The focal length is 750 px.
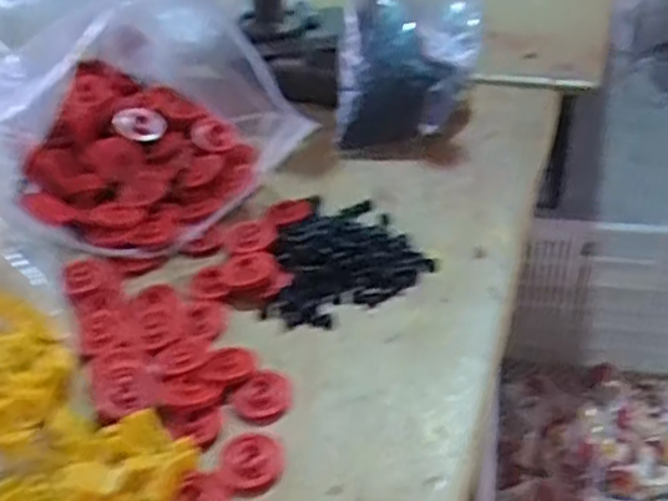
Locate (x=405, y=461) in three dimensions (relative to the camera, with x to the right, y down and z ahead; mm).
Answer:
(36, 105, 374)

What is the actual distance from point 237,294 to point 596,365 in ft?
3.452

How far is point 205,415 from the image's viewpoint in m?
0.396

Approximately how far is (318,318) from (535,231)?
84.4 cm

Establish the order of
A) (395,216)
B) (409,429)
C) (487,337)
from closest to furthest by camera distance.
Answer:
(409,429)
(487,337)
(395,216)

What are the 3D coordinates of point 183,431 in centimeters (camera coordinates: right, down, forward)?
(-7.6, 9.2, 38.6)

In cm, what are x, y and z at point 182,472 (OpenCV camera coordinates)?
(-7.2, 10.6, 36.4)

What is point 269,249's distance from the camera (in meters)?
0.499

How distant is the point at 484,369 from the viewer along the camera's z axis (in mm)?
416

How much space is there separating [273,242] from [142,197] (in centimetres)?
10.8

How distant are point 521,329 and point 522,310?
1.55 inches

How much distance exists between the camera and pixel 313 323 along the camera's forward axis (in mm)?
452

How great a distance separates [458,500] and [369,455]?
0.050 metres

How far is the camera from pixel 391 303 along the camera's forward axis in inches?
18.22

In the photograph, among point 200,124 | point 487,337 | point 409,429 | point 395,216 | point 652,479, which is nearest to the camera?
point 409,429

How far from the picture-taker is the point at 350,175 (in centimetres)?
57.7

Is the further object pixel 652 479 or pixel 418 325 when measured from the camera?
pixel 652 479

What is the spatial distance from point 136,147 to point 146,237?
0.285ft

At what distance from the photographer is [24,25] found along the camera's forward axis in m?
0.560

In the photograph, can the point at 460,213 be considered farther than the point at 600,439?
No

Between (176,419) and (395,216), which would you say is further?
(395,216)

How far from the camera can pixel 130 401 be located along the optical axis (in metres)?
0.398

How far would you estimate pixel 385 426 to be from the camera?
1.293 ft
